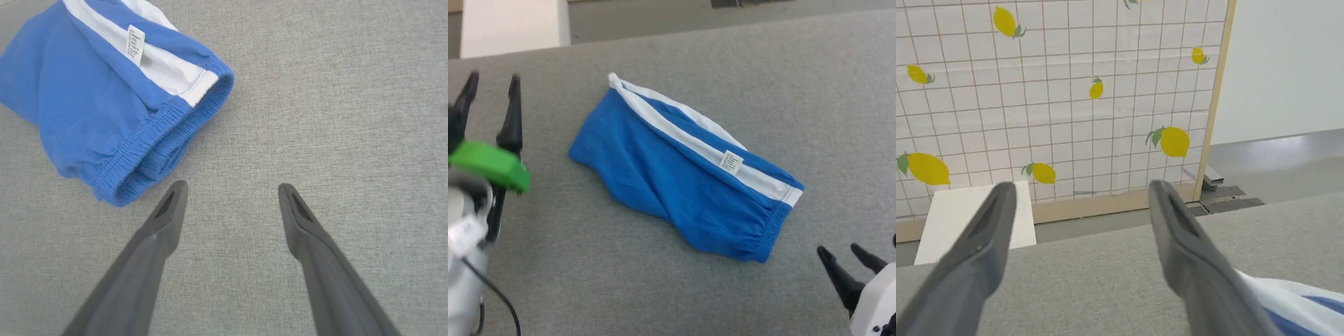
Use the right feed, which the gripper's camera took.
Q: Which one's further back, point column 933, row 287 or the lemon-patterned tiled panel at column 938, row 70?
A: The lemon-patterned tiled panel at column 938, row 70, it's more distant.
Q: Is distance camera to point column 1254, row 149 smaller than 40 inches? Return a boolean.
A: False
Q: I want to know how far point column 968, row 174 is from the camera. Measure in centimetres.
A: I'd estimate 75.6 centimetres.
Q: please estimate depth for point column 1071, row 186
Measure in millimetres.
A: 859 millimetres or so.
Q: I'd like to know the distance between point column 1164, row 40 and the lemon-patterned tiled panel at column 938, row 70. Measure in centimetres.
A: That's roughly 46.6 centimetres.
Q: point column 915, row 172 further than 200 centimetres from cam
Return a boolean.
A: False
